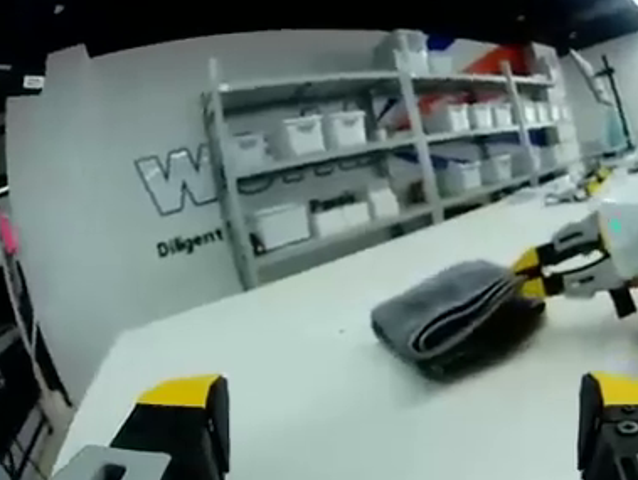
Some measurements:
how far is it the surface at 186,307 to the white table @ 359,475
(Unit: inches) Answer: 104.1in
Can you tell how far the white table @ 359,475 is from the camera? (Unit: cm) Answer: 23.9cm
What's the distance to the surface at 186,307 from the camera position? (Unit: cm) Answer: 262.8cm
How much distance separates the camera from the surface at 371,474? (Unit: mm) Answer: 237mm
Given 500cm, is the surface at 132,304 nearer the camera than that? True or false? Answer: True
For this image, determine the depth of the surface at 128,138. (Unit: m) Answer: 2.422m
